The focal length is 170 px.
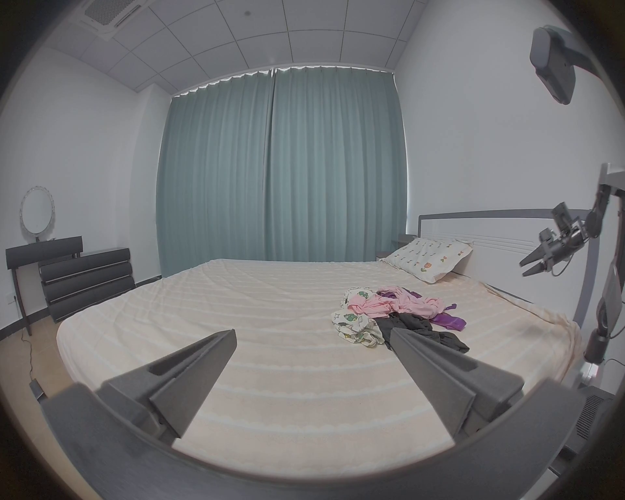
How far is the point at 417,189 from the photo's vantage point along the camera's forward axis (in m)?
1.530

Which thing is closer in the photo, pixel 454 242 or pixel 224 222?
pixel 454 242

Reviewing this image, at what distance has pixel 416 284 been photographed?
2.865 ft

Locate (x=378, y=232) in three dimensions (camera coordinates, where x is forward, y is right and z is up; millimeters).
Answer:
(1860, 768, 196)

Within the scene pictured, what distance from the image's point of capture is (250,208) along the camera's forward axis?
1831 mm

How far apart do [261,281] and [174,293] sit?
1.574 feet

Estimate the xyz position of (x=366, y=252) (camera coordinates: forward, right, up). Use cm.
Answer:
(189.0, 63.0, -3.2)

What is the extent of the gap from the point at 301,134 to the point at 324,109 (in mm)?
439

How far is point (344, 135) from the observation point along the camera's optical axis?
5.499ft

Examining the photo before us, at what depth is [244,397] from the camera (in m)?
0.250

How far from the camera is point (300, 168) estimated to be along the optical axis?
5.735ft

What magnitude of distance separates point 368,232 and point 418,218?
560mm

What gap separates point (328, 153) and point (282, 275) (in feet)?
4.714

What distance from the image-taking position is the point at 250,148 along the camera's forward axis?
1.727m

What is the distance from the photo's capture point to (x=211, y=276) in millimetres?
1017

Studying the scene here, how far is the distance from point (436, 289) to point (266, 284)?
36.80 inches

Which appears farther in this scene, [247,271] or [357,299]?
[247,271]

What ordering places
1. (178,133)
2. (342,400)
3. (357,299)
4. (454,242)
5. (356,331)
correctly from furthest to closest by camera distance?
(178,133)
(454,242)
(357,299)
(356,331)
(342,400)

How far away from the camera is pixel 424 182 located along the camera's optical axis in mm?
1394

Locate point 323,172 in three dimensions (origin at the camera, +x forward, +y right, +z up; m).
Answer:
(1.749, 0.130, 0.846)

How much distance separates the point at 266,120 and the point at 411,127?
1.667 m

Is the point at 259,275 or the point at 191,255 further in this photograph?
the point at 191,255

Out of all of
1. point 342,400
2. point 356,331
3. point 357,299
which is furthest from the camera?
point 357,299
